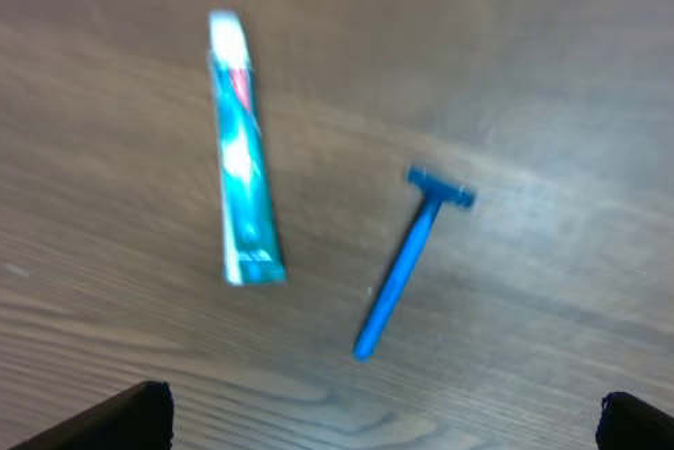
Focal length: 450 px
For the blue razor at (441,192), what's the left/right correction for the gripper, in m? Tell me briefly.

0.033 metres to the right.

What is the remaining forward travel for the fingers to reach the blue razor, in m? Tell me briefly.

About 0.166 metres.

